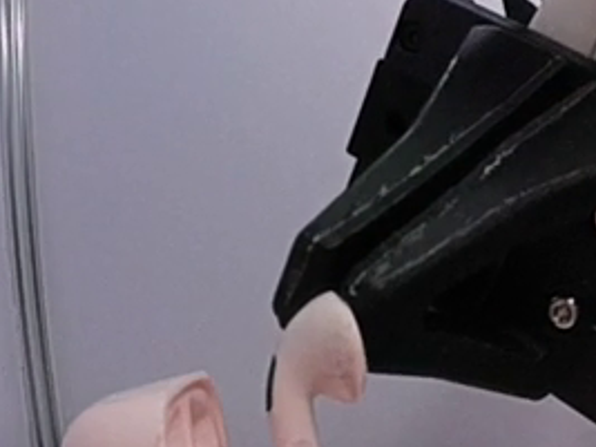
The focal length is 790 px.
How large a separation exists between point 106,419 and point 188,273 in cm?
83.1

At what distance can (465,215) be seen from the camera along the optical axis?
117 millimetres

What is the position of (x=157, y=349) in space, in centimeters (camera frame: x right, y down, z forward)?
(-17.0, 15.3, 94.0)

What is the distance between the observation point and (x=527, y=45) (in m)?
0.154

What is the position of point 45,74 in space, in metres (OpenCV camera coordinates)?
(-0.321, -0.188, 0.959)

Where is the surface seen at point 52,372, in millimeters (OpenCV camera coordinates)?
(-326, 198, 1003)

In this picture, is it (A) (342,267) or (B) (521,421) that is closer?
(A) (342,267)

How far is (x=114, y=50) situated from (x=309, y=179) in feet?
0.954

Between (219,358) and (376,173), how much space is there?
81.3cm

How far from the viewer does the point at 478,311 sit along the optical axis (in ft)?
0.494

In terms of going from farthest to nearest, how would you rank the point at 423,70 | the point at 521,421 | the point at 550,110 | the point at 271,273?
the point at 271,273 → the point at 521,421 → the point at 423,70 → the point at 550,110

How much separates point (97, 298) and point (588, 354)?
0.864 m

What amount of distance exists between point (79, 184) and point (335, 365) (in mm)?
898

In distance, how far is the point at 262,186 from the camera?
0.869m

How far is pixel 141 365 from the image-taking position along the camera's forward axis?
951mm

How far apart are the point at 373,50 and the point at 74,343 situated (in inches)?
20.75

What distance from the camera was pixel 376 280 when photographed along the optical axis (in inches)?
4.23

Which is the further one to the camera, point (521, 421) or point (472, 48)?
point (521, 421)

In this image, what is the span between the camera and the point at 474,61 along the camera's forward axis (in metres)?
0.150

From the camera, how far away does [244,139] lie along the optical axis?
0.870 metres

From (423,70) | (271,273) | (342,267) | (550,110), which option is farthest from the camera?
(271,273)

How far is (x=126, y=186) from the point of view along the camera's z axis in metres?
0.931
